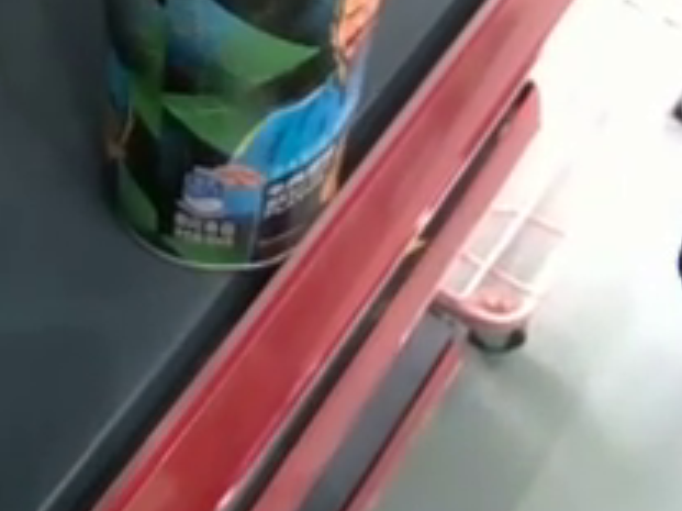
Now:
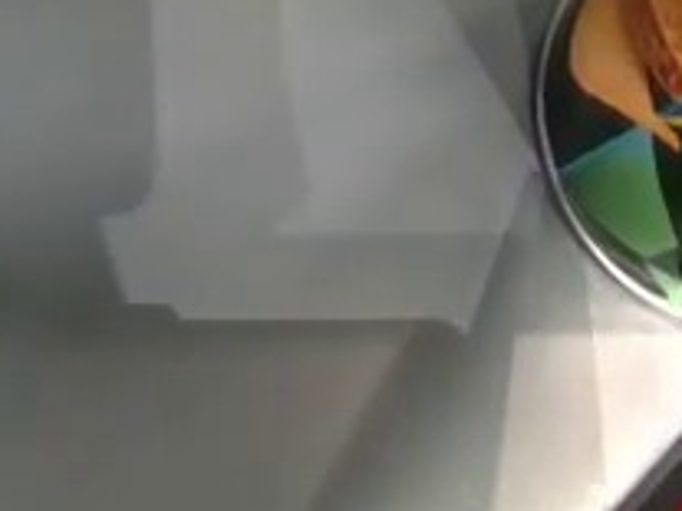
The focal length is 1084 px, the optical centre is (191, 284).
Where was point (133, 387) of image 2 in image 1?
out of view
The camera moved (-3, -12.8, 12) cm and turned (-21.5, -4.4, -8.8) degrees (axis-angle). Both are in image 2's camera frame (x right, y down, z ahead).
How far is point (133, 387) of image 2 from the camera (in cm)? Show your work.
Match in image 1: out of view, so can't triangulate
Estimated depth ≈ 15.6 cm
